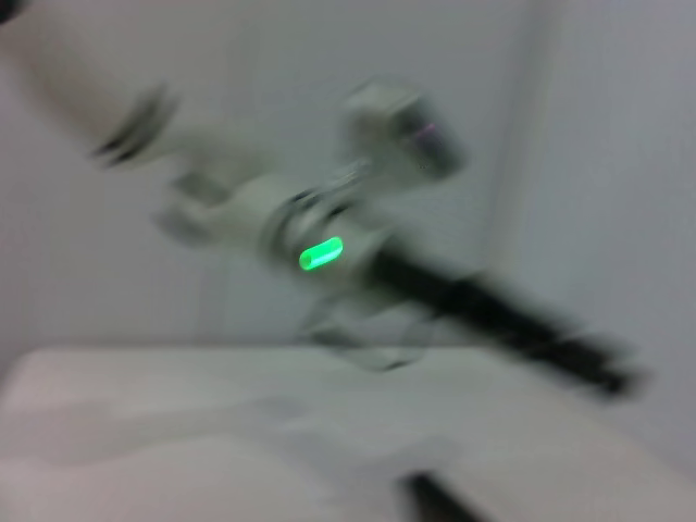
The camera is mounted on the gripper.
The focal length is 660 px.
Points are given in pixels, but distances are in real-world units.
From the spot at pixel (x=191, y=477), how far is the spot at pixel (x=418, y=190)? No need to be exact.
Around 49 cm.
How far does the spot at pixel (x=209, y=476) sit from the spot at pixel (x=315, y=392)? No need to be exact.
Around 20 cm.
The spot at pixel (x=197, y=262) or the spot at pixel (x=191, y=477), farther from camera?
The spot at pixel (x=197, y=262).
